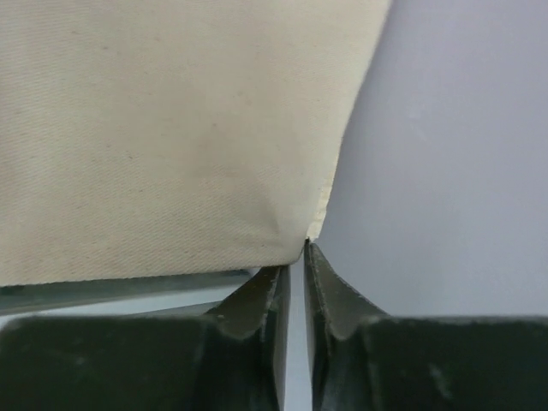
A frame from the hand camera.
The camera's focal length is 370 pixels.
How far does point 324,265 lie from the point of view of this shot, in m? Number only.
0.11
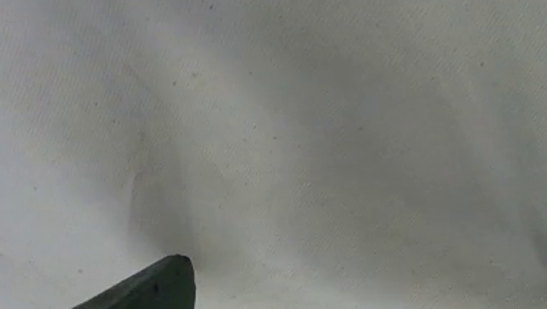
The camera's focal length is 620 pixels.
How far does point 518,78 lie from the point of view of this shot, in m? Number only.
0.11
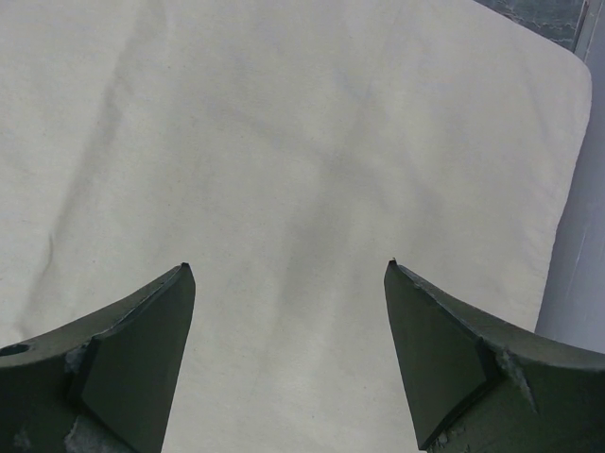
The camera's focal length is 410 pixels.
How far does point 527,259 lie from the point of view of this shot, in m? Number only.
0.29
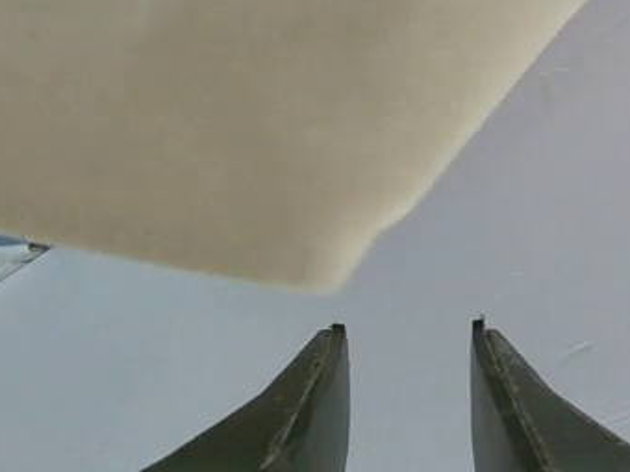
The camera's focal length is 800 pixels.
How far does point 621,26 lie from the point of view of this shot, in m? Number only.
0.25
